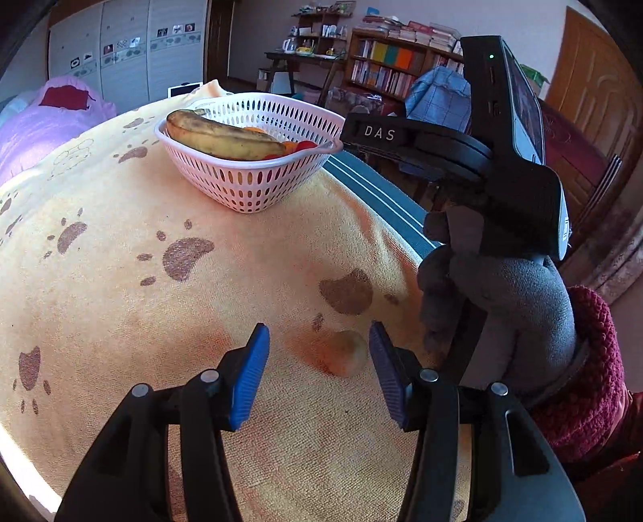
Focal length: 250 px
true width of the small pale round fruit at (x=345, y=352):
3.0 centimeters
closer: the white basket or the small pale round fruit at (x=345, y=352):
The small pale round fruit
